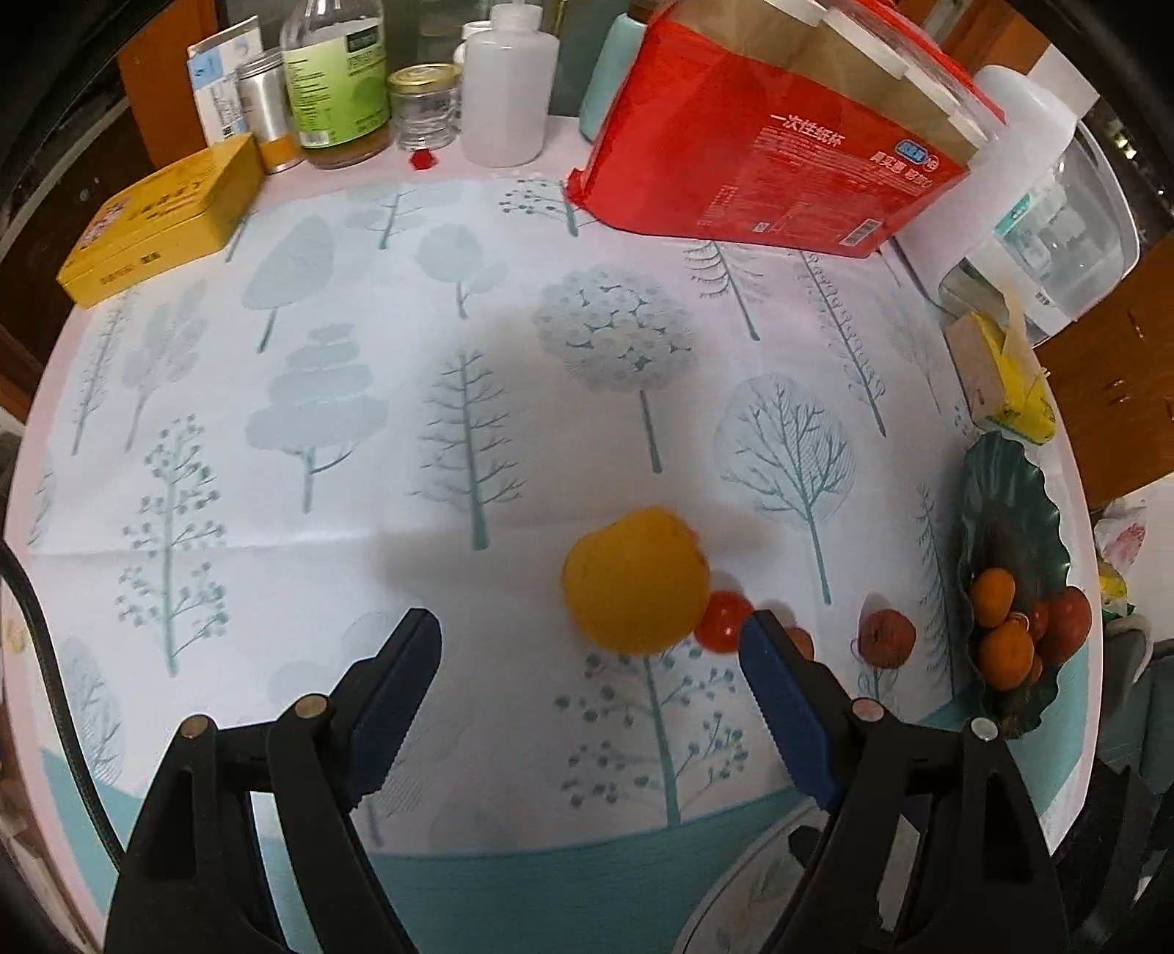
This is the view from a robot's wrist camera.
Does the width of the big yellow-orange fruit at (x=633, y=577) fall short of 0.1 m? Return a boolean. true
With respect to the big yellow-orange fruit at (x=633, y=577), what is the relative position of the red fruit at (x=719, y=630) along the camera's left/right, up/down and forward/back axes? right by 0.038 m, down by 0.027 m, forward by 0.027 m
